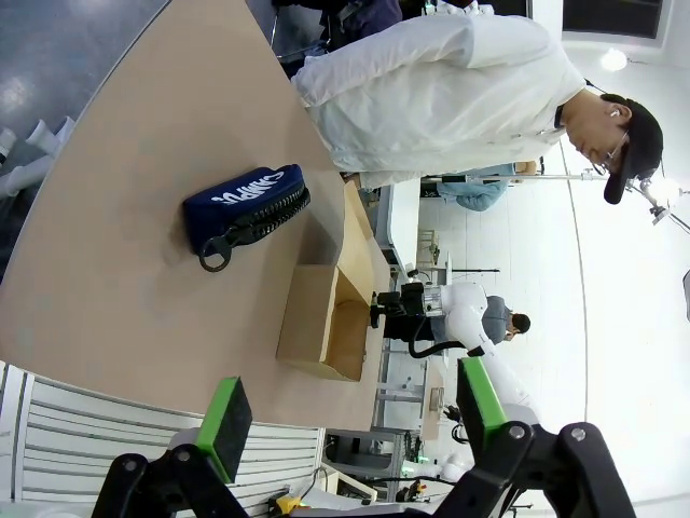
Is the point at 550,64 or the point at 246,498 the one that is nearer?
the point at 550,64

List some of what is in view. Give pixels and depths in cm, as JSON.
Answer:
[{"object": "brown box", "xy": [319, 324], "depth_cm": 67.4}, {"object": "pouch", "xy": [245, 204], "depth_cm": 44.1}]

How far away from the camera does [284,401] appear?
2.286 feet

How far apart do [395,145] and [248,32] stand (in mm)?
440

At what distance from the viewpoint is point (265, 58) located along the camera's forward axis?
23.81 inches

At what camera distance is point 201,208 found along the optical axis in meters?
0.44

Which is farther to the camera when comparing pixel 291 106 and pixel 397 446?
pixel 397 446

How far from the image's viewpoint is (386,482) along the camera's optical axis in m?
2.38

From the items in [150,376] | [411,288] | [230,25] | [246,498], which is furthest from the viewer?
[411,288]

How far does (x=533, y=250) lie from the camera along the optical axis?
4437mm

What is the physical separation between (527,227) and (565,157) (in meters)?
1.08

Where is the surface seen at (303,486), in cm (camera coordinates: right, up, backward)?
(-12.9, -66.4, -104.1)

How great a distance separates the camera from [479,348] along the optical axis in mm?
985

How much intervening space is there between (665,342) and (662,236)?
4.489 feet

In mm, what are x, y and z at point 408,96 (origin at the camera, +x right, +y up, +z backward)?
(133, 363, -784)

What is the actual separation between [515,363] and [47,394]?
440.5cm

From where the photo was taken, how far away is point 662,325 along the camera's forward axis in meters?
3.46

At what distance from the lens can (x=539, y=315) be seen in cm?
412.4
